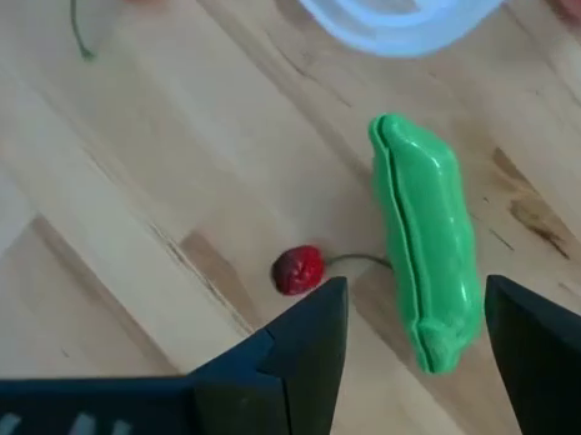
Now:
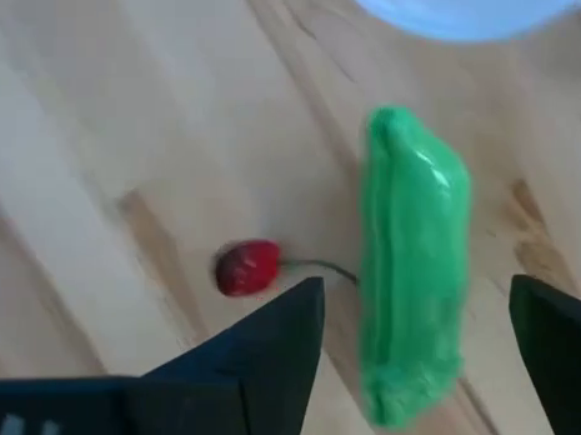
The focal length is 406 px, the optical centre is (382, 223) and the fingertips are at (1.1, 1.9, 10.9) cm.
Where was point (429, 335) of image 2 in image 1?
[455, 289]
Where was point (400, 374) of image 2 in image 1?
[438, 323]
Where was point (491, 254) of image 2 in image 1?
[490, 216]
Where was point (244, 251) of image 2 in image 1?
[292, 256]
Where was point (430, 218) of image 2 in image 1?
[433, 193]
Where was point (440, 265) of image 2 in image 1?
[452, 230]
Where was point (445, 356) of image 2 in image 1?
[470, 303]
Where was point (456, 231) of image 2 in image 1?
[457, 202]
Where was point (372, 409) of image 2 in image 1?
[422, 358]
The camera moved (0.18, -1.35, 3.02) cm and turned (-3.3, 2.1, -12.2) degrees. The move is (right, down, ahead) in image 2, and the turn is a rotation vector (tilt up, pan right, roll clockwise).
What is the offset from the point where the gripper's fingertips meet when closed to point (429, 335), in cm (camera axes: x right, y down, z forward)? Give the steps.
Same point in image 1: (455, 289)
Lens distortion: small
With the camera's turn undone = (455, 289) rotated by (3.3, -2.1, 12.2) degrees = (426, 277)
Disparity in y = 277 - 335 = -58 px
Pixels from centre = 277 - 223 = 54 px
Depth = (focal length * move down - pixels from centre * move ahead) / disparity = (406 * (-1.35) - 54 * 3.02) / (-58) = (-548.1 - 163.08) / (-58) = -711.18 / (-58) = 12.3 cm
Right of the camera = (x - centre x) * depth / focal length = (429 - 382) * 12.3 / 406 = 1.4 cm
Down from the camera = (y - centre y) * depth / focal length = (335 - 223) * 12.3 / 406 = 3.4 cm
Offset = (right, down, depth) - fingertips = (1.4, 3.4, 12.3) - (1.1, 1.9, 10.9) = (0.3, 1.5, 1.4) cm
Is that point where the fingertips would close? no
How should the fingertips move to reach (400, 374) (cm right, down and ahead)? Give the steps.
Same point in image 1: (438, 323)
Lens distortion: small
With the camera's turn undone = (438, 323) rotated by (3.3, -2.1, 12.2) degrees = (403, 306)
Disparity in y = 306 - 374 = -68 px
Pixels from centre = 306 - 223 = 83 px
Depth = (focal length * move down - pixels from centre * move ahead) / disparity = (406 * (-1.35) - 83 * 3.02) / (-68) = (-548.1 - 250.66) / (-68) = -798.76 / (-68) = 11.7 cm
Right of the camera = (x - centre x) * depth / focal length = (400 - 382) * 11.7 / 406 = 0.5 cm
Down from the camera = (y - centre y) * depth / focal length = (374 - 223) * 11.7 / 406 = 4.4 cm
Offset = (right, down, depth) - fingertips = (0.5, 4.4, 11.7) - (1.1, 1.9, 10.9) = (-0.6, 2.5, 0.8) cm
Is that point where the fingertips would close? no
